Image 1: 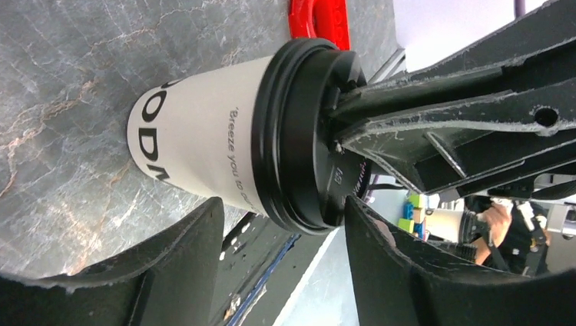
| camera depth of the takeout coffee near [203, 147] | 14.5 cm. |
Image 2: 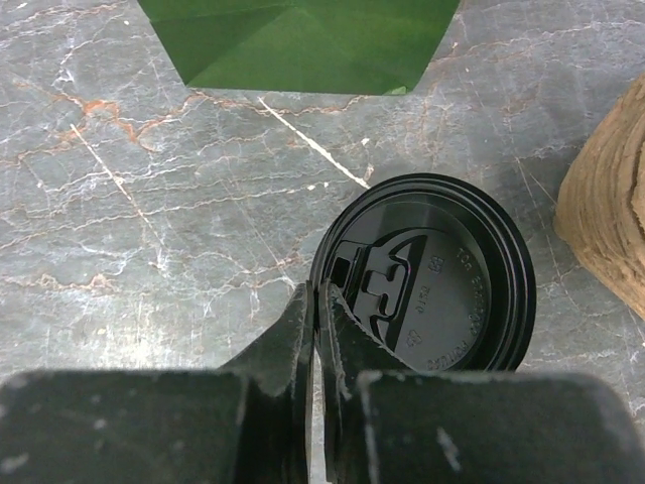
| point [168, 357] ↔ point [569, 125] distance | 22.2 cm. |
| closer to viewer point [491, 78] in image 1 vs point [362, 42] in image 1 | Point [491, 78] in image 1. |
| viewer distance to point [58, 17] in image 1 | 15.6 cm. |
